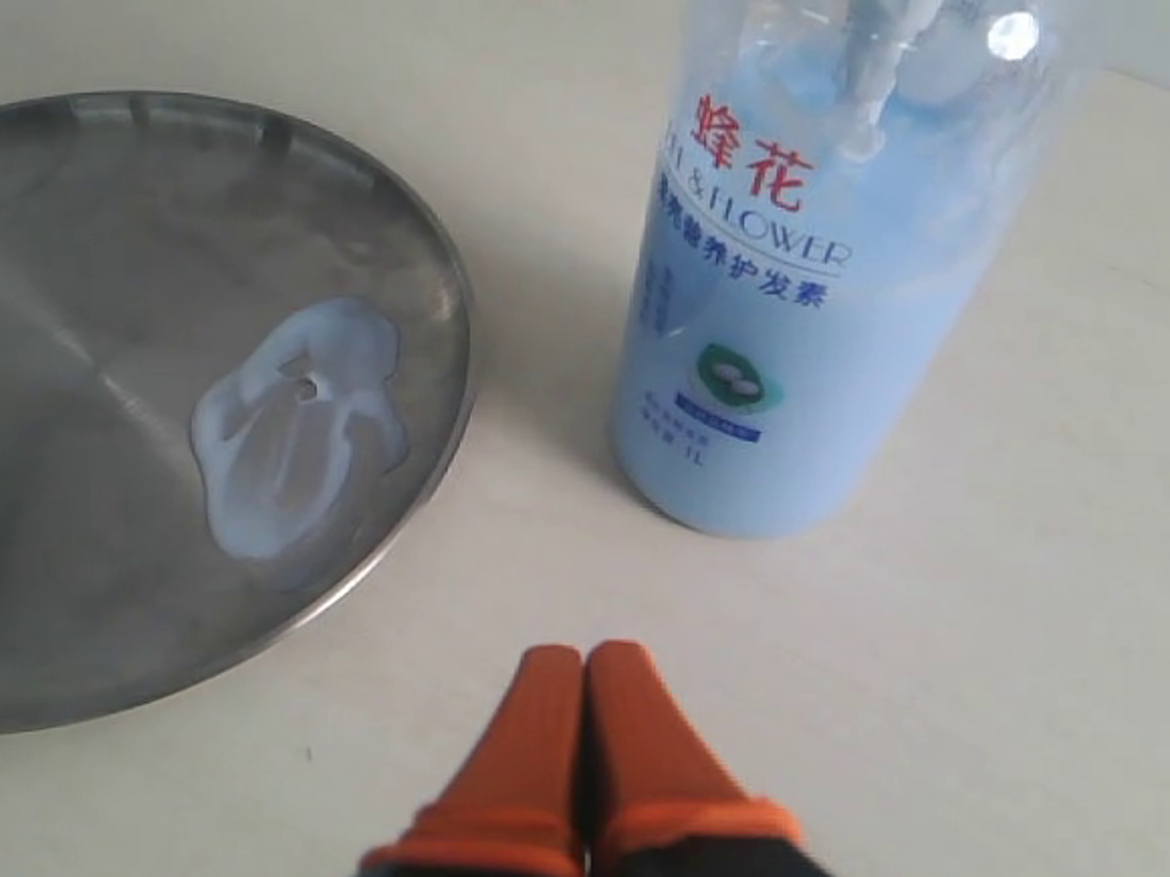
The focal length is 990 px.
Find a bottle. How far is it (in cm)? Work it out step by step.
Location: (817, 305)
Edges: (647, 216), (974, 285)
Span in the image = √((974 - 647)² + (285 - 216)²) = 334 px
Physical span ≈ 8.3 cm
Depth = focal length × physical span / span in the image = 990 × 8.3 / 334 = 24.6 cm
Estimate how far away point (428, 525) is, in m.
0.325
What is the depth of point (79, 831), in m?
0.265
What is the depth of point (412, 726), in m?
0.287
